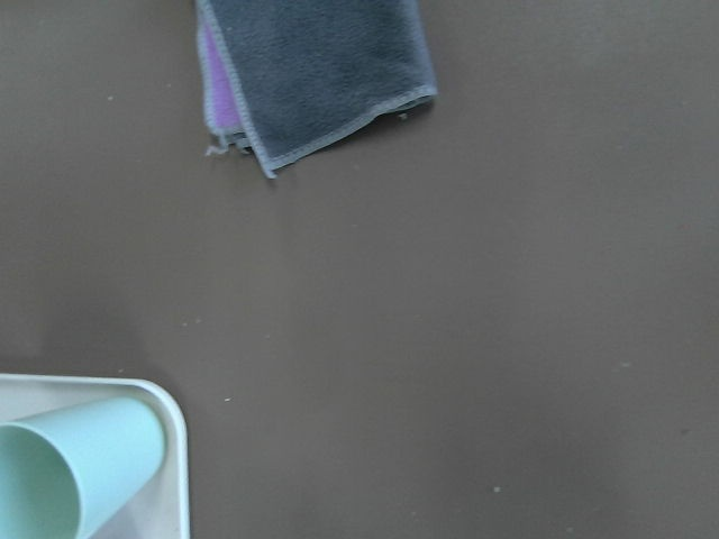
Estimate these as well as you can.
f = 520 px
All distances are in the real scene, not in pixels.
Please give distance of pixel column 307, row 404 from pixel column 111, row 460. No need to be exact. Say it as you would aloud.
Eleven centimetres
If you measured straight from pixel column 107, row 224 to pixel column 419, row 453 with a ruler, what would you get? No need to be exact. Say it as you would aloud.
Twenty-four centimetres
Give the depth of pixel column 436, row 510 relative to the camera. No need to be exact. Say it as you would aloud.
Twenty-nine centimetres
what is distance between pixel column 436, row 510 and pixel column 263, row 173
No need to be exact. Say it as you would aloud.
Twenty-two centimetres
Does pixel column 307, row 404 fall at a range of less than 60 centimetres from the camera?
Yes
